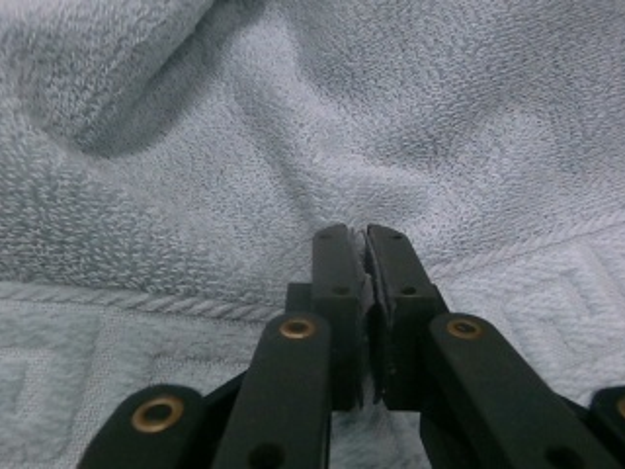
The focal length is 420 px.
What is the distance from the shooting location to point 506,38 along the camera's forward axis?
0.162m

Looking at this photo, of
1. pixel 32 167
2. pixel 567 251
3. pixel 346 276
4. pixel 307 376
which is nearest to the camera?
pixel 307 376

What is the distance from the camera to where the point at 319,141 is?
0.153m

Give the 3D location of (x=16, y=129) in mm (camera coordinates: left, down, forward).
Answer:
(87, -31, 123)

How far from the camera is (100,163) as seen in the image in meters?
0.138

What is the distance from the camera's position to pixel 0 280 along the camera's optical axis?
0.119m

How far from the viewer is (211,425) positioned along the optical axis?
65 mm

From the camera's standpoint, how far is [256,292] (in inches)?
4.86

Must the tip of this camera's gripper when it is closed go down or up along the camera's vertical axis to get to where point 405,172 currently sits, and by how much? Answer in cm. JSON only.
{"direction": "up", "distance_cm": 2.9}

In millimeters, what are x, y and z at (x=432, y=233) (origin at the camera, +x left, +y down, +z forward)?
(-41, 0, 142)

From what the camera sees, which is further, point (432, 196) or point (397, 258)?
point (432, 196)

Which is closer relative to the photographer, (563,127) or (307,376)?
(307,376)

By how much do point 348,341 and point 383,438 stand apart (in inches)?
1.14

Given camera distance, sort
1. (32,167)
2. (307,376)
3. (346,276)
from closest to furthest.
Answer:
(307,376) < (346,276) < (32,167)

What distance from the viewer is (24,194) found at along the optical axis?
112mm

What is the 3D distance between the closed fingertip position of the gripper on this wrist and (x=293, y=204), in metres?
0.040

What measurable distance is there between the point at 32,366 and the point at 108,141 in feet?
0.257

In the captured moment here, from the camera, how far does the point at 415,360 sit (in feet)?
0.269

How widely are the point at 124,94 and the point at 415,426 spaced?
0.439ft

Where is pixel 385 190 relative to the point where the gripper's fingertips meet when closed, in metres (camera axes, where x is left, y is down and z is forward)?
(-0.014, -0.022, 0.033)

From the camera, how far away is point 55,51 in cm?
12.4

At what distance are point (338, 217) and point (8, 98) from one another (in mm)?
101

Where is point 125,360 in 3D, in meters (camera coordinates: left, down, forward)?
(0.048, 0.032, 0.108)

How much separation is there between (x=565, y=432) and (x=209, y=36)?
0.172m

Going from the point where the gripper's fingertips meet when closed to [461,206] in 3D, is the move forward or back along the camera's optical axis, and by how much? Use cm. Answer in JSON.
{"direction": "forward", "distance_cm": 3.7}

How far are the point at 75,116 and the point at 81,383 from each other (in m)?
0.082

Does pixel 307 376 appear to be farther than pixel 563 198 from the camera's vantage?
No
